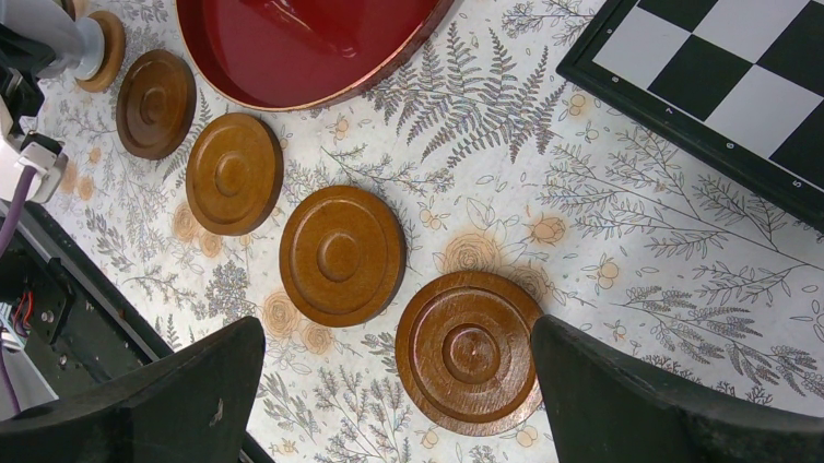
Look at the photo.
From the hand's current position, the red tray seen at [287, 55] is to the left.
Along the tool axis, the chessboard seen at [728, 71] sits beyond the tool tip by 155 millimetres.
To be level with the red tray seen at [287, 55], the gripper must still advance 314 millimetres.
The side offset from the fingertips to the chessboard seen at [728, 71] works out to 173 millimetres to the right.
